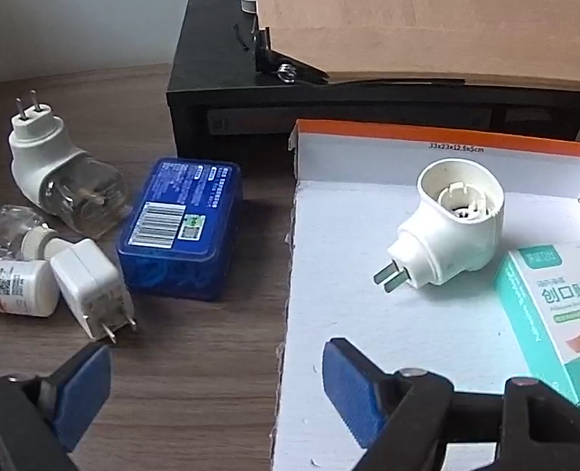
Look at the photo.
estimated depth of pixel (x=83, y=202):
0.314 meters.
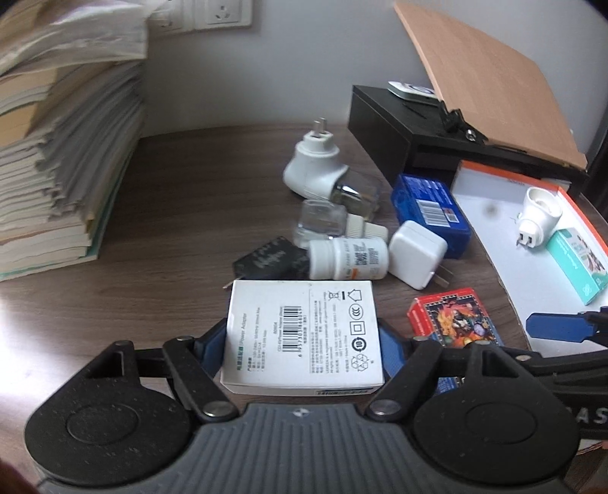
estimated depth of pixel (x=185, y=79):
0.351 meters.
